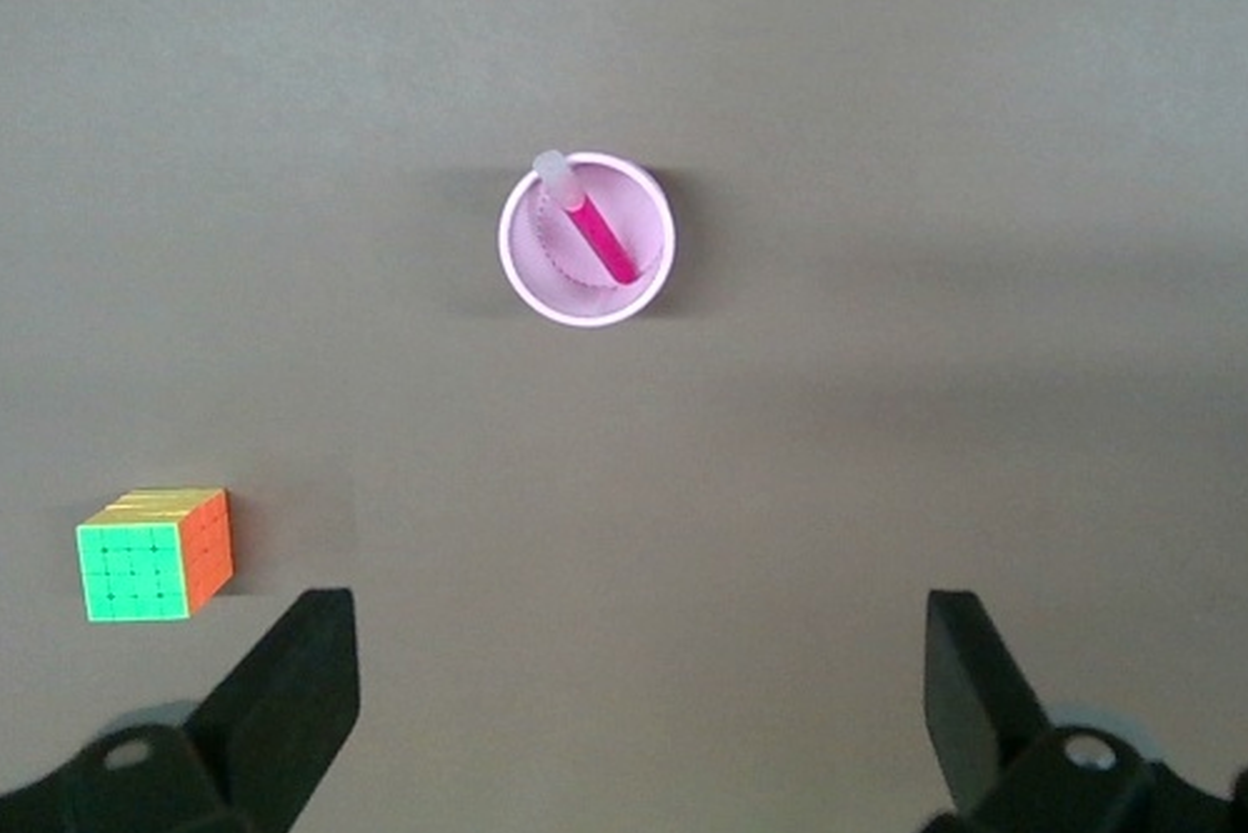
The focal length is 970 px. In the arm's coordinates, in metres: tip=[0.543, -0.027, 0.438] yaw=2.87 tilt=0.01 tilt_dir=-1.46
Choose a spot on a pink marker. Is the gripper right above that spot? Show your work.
Pink marker: pixel (563, 186)
Going straight down, the gripper lands at: (691, 330)
Offset right in the picture ≈ -0.060 m
Offset up in the picture ≈ 0.088 m
Picture right, in the arm's axes = (cos(yaw), sin(yaw)) = (cos(2.87), sin(2.87)) = (-0.963, 0.268)
Picture up, in the arm's axes = (-sin(yaw), cos(yaw)) = (-0.268, -0.963)
Move = offset right · picture right + offset up · picture up = -0.060 · (-0.963, 0.268) + 0.088 · (-0.268, -0.963) = (0.034, -0.101) m
Target = tip + move = (0.543, -0.027) + (0.034, -0.101) = (0.577, -0.128) m
Distance to move = √(0.034² + (-0.101)²) = 0.107 m
Lined up (within 0.02 m)? 0.107 ≥ 0.02, so no
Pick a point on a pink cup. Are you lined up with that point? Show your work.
Pink cup: pixel (553, 271)
Going straight down, the gripper lands at: (691, 330)
Offset right in the picture ≈ -0.082 m
Offset up in the picture ≈ 0.040 m
Picture right, in the arm's axes = (cos(yaw), sin(yaw)) = (cos(2.87), sin(2.87)) = (-0.963, 0.268)
Picture up, in the arm's axes = (-sin(yaw), cos(yaw)) = (-0.268, -0.963)
Move = offset right · picture right + offset up · picture up = -0.082 · (-0.963, 0.268) + 0.040 · (-0.268, -0.963) = (0.068, -0.060) m
Target = tip + move = (0.543, -0.027) + (0.068, -0.060) = (0.611, -0.087) m
Distance to move = √(0.068² + (-0.060)²) = 0.091 m
Lined up (within 0.02 m)? 0.091 ≥ 0.02, so no
